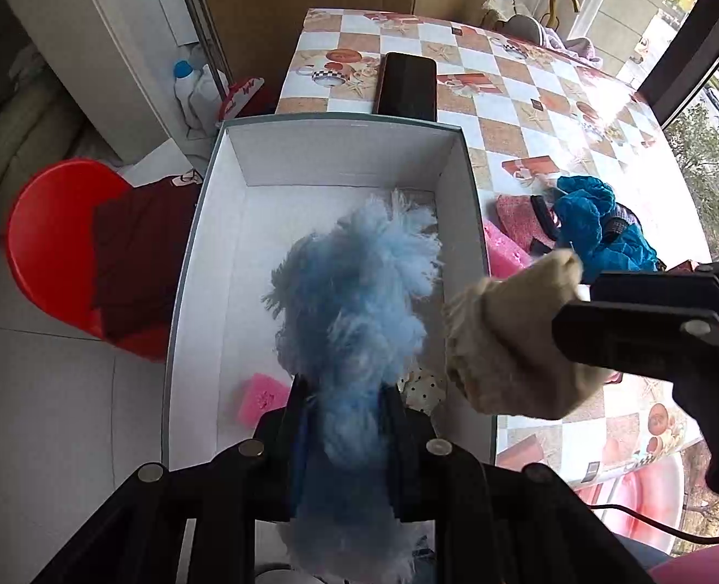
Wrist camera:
Query: What's the range from the camera to the pink sponge at (264, 396) in inches? Reply in plain English.
Result: The estimated depth of the pink sponge at (264, 396) from the camera is 9.7 inches.
Query: What's the range from the camera to the box at (345, 158) in inches? Reply in plain English.
Result: The estimated depth of the box at (345, 158) from the camera is 11.5 inches.
Query: What's the range from the camera to the sock at (508, 342) in inches? Reply in plain English.
Result: The estimated depth of the sock at (508, 342) from the camera is 4.1 inches.
Query: What's the range from the camera to the blue duster at (351, 310) in inches? Reply in plain English.
Result: The estimated depth of the blue duster at (351, 310) from the camera is 3.8 inches.
Query: What's the range from the camera to the point at (511, 355) in inches? Reply in plain English.
Result: The estimated depth of the point at (511, 355) from the camera is 4.2 inches.
Query: What's the range from the camera to the point at (593, 289) in inches? Reply in plain English.
Result: The estimated depth of the point at (593, 289) from the camera is 4.1 inches.
Query: Check which of the point at (397, 307) and the point at (115, 150) is farther from the camera. Reply in plain English.
Result: Looking at the point at (397, 307) and the point at (115, 150), the one further back is the point at (115, 150).
Query: Depth comparison between the point at (384, 238) and the point at (153, 372): which is farther? Reply in plain English.
Result: As for the point at (384, 238) and the point at (153, 372), the farther away is the point at (153, 372).
